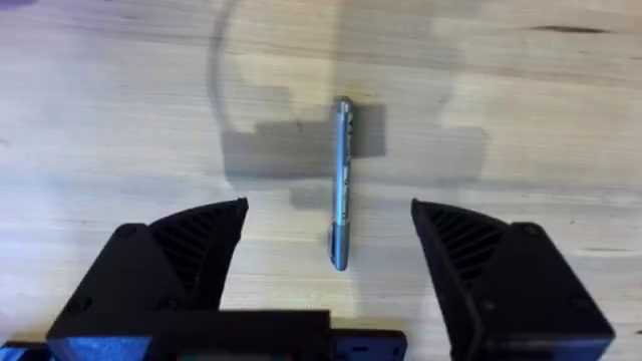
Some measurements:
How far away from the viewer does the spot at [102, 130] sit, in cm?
Its depth is about 25.3 cm.
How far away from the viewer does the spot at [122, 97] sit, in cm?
Its depth is about 24.4 cm.
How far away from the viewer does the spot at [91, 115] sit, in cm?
Its depth is about 24.8 cm.
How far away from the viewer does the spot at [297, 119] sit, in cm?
Its depth is about 25.8 cm.
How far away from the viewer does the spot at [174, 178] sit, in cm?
Its depth is about 27.2 cm.
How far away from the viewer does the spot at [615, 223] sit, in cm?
Its depth is about 31.2 cm.
